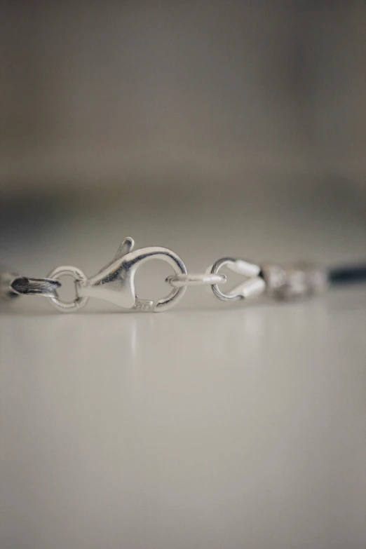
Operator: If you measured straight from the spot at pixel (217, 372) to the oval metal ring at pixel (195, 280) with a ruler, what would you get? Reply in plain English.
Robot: Roughly 12 millimetres.
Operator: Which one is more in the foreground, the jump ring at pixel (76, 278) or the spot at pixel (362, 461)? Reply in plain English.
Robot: That would be the spot at pixel (362, 461).
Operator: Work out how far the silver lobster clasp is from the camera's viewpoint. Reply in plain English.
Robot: I'd say 86 millimetres.
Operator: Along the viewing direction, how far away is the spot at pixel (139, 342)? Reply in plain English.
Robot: Somewhere near 83 millimetres.
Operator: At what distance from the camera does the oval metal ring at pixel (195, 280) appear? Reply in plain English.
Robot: That's 84 millimetres.
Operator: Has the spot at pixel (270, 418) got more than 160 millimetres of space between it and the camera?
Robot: No.
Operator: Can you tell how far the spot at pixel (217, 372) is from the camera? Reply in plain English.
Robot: About 77 millimetres from the camera.
